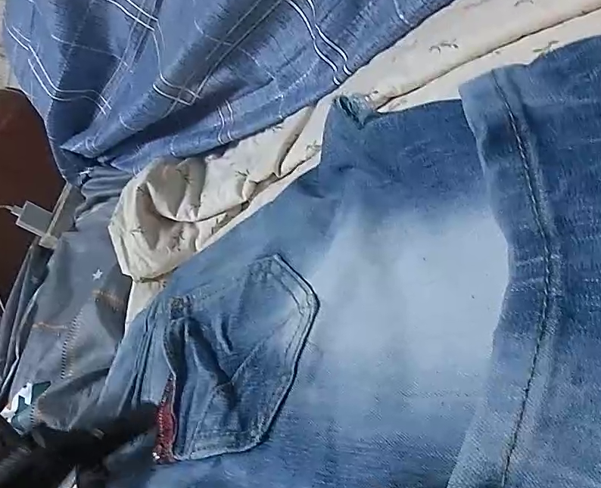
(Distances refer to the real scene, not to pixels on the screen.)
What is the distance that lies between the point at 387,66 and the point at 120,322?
1.162ft

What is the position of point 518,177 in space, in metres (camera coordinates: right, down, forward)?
(0.066, -0.024, 0.133)

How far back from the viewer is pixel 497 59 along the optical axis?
0.729 ft

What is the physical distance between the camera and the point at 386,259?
0.621ft

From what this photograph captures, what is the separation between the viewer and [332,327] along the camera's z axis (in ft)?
0.620

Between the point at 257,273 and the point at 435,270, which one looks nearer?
the point at 435,270

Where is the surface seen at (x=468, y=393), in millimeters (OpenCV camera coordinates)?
(53, 43, 133)

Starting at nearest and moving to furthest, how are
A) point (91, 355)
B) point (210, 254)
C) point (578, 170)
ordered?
1. point (578, 170)
2. point (210, 254)
3. point (91, 355)

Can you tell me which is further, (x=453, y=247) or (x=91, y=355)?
(x=91, y=355)

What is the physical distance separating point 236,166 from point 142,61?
0.648 feet

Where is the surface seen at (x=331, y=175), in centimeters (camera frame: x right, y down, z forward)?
(1.6, -3.6, 24.0)

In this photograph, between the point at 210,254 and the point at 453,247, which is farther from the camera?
the point at 210,254

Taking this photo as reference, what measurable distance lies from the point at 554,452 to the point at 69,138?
0.658 meters

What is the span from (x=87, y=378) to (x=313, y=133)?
13.02 inches

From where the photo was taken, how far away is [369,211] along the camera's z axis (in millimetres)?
208

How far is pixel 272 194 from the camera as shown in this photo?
0.396 m

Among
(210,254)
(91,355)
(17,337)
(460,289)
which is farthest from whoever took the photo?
(17,337)

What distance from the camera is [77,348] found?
0.447 metres

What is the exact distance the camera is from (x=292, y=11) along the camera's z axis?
380 mm

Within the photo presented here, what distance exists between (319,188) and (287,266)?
4.7cm

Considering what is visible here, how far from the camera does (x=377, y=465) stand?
143 mm

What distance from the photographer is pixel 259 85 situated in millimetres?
441

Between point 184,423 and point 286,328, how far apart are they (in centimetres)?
7.3
